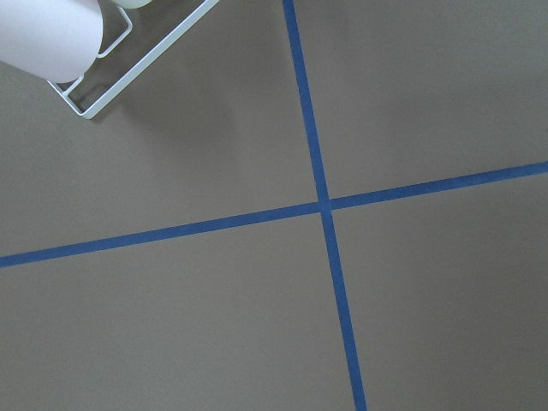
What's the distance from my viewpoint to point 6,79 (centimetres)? approx. 37.1 centimetres
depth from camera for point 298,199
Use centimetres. approx. 35.3 centimetres
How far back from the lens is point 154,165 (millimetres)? approx. 361 millimetres
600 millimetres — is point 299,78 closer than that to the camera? yes
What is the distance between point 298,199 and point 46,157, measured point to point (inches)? approx. 9.2 inches
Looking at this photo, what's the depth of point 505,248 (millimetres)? approx. 342 millimetres
